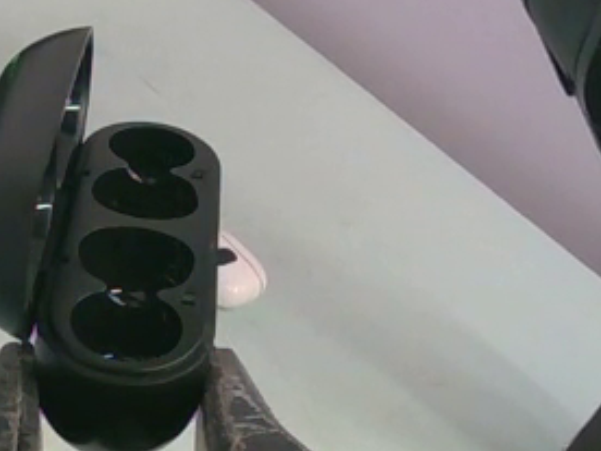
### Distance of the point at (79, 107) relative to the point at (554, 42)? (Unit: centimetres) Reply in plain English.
In the real scene, the point at (554, 42) and the point at (79, 107) are separated by 25.7 centimeters, point to point.

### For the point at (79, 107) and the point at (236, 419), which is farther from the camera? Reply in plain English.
Comparing the point at (236, 419) and the point at (79, 107), the more distant object is the point at (79, 107).

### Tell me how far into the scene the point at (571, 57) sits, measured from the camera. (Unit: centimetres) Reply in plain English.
The distance from the camera to the point at (571, 57) is 34.8 centimeters.

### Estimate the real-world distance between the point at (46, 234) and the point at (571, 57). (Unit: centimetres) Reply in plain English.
From the point at (46, 234) to the point at (571, 57) it is 26.7 centimeters.

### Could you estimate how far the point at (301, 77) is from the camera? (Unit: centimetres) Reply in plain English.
The point at (301, 77) lies at roughly 85.5 centimeters from the camera.

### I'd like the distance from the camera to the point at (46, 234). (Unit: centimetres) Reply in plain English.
The camera depth at the point at (46, 234) is 12.0 centimeters.

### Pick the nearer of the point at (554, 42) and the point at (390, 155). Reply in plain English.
In this photo, of the point at (554, 42) and the point at (390, 155), the one closer to the camera is the point at (554, 42).

